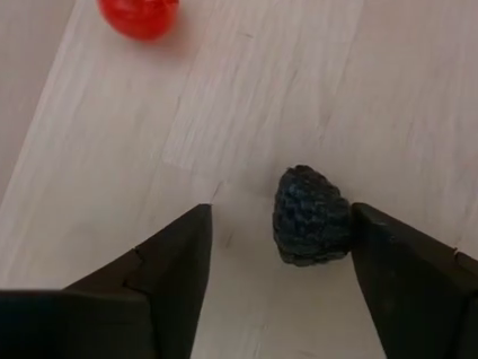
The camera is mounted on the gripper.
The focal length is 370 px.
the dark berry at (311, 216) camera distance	4 inches.
